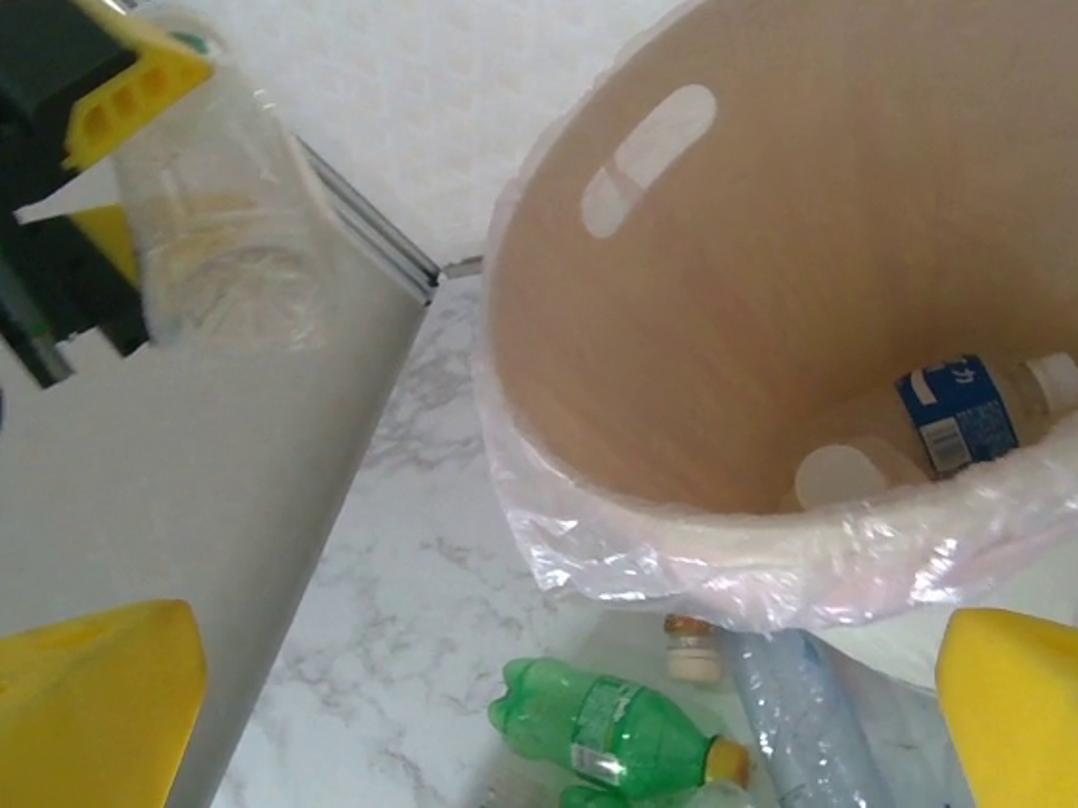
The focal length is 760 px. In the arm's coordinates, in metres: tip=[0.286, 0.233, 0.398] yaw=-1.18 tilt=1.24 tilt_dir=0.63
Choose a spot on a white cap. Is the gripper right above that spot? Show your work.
White cap: pixel (1061, 381)
Going straight down, the gripper lands: below the image
Gap right in the image ≈ 0.100 m
Gap up in the image ≈ 0.234 m
Image right, in the arm's axes = (cos(yaw), sin(yaw)) = (cos(-1.18), sin(-1.18)) = (0.381, -0.925)
Image up, in the arm's axes = (-sin(yaw), cos(yaw)) = (0.925, 0.381)
Move = gap right × image right + gap up × image up = 0.100 × (0.381, -0.925) + 0.234 × (0.925, 0.381) = (0.255, -0.003) m
Goal = tip + move = (0.286, 0.233) + (0.255, -0.003) = (0.541, 0.230) m
Length of the move = √(0.255² + (-0.003)²) = 0.255 m
Lined up (within 0.02 m)? 0.255 ≥ 0.02, so no
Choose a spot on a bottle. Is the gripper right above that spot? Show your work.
Bottle: pixel (602, 726)
Going straight down, the gripper lands: below the image
Gap right in the image ≈ -0.192 m
Gap up in the image ≈ 0.098 m
Image right, in the arm's axes = (cos(yaw), sin(yaw)) = (cos(-1.18), sin(-1.18)) = (0.381, -0.925)
Image up, in the arm's axes = (-sin(yaw), cos(yaw)) = (0.925, 0.381)
Move = gap right × image right + gap up × image up = -0.192 × (0.381, -0.925) + 0.098 × (0.925, 0.381) = (0.017, 0.215) m
Goal = tip + move = (0.286, 0.233) + (0.017, 0.215) = (0.303, 0.448) m
Length of the move = √(0.017² + 0.215²) = 0.216 m
Lined up (within 0.02 m)? 0.216 ≥ 0.02, so no
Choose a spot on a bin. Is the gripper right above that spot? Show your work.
Bin: pixel (887, 156)
Going straight down, the gripper lands: below the image
Gap right in the image ≈ 0.065 m
Gap up in the image ≈ 0.296 m
Image right, in the arm's axes = (cos(yaw), sin(yaw)) = (cos(-1.18), sin(-1.18)) = (0.381, -0.925)
Image up, in the arm's axes = (-sin(yaw), cos(yaw)) = (0.925, 0.381)
Move = gap right × image right + gap up × image up = 0.065 × (0.381, -0.925) + 0.296 × (0.925, 0.381) = (0.299, 0.053) m
Goal = tip + move = (0.286, 0.233) + (0.299, 0.053) = (0.585, 0.286) m
Length of the move = √(0.299² + 0.053²) = 0.304 m
Lined up (within 0.02 m)? 0.304 ≥ 0.02, so no
